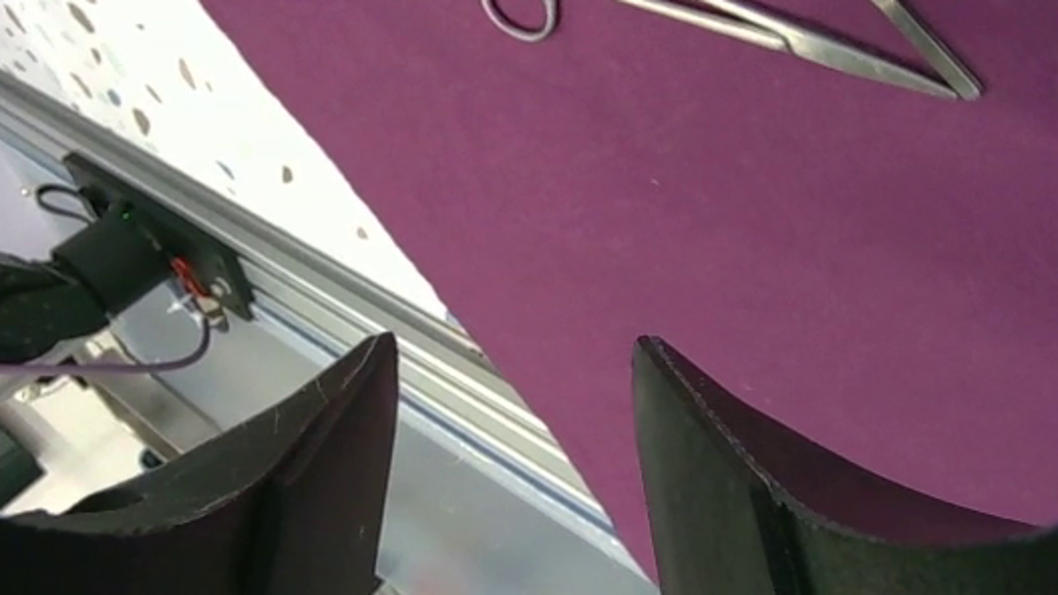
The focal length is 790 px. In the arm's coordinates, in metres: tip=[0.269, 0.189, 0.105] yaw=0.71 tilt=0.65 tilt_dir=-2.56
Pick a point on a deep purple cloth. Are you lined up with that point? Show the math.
Deep purple cloth: pixel (910, 274)
Going straight down, the gripper lands at: (743, 113)
Gap right in the picture ~ 0.052 m
Gap up in the picture ~ -0.028 m
Picture right, in the arm's axes = (cos(yaw), sin(yaw)) = (cos(0.71), sin(0.71)) = (0.758, 0.652)
Picture up, in the arm's axes = (-sin(yaw), cos(yaw)) = (-0.652, 0.758)
Move = gap right * picture right + gap up * picture up = 0.052 * (0.758, 0.652) + (-0.028) * (-0.652, 0.758) = (0.058, 0.013) m
Target = tip + move = (0.269, 0.189) + (0.058, 0.013) = (0.327, 0.202) m
Distance to move = sqrt(0.058**2 + 0.013**2) = 0.059 m
Lined up (within 0.02 m)? 0.059 >= 0.02, so no
